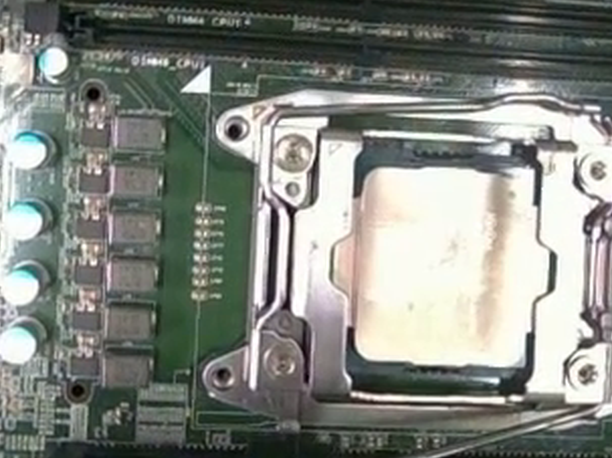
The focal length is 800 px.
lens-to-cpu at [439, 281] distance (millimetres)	182
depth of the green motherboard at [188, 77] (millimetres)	179
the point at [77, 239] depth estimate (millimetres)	178
